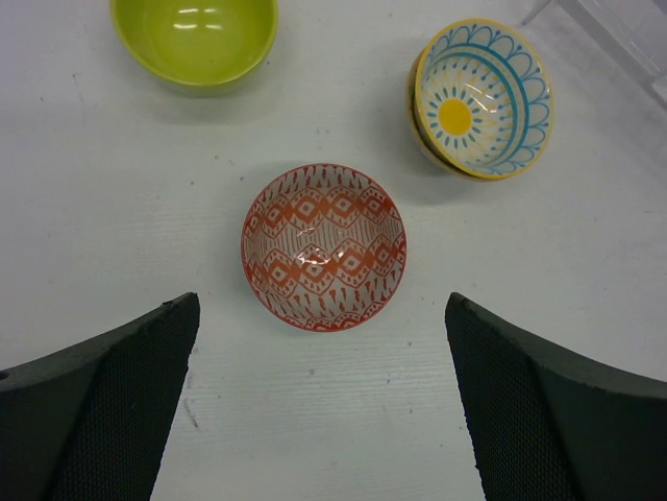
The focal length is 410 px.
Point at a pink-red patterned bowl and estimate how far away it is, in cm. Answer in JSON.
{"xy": [324, 247], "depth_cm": 32.9}
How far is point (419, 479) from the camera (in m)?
0.338
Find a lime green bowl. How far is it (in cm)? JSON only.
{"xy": [194, 38], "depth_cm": 31.3}
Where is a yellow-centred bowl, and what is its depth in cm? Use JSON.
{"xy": [484, 97], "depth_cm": 34.9}
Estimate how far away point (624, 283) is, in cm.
38.9
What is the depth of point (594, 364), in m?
0.084
